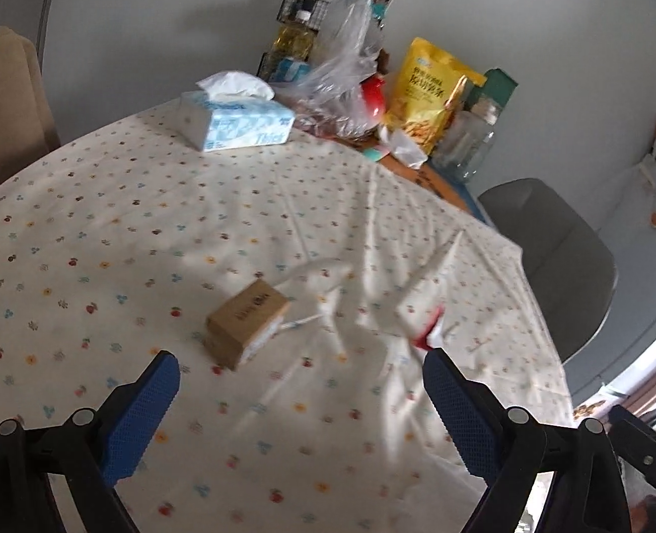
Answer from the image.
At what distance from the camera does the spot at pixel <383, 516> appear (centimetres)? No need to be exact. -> 13
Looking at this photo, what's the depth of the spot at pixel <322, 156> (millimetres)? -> 451
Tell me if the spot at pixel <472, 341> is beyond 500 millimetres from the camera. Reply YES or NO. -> NO
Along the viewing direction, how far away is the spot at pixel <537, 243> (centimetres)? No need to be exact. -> 69
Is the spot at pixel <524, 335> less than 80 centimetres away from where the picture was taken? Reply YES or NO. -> YES
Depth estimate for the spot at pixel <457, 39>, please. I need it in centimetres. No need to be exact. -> 68
